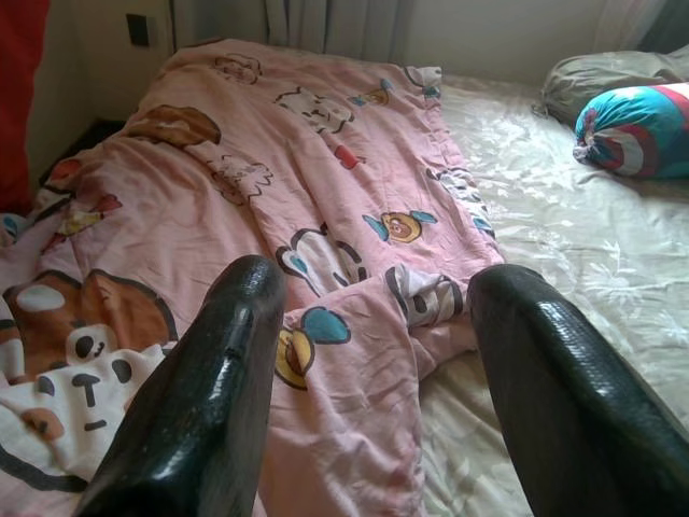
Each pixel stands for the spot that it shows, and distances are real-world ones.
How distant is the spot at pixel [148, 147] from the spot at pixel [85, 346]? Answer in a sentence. The spot at pixel [85, 346] and the spot at pixel [148, 147] sit about 40.5 centimeters from each other.
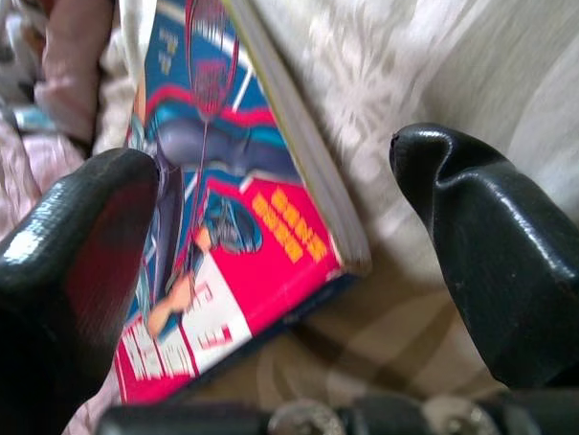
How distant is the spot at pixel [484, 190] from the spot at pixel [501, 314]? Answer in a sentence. The spot at pixel [501, 314] and the spot at pixel [484, 190] sit about 2.1 centimeters from each other.
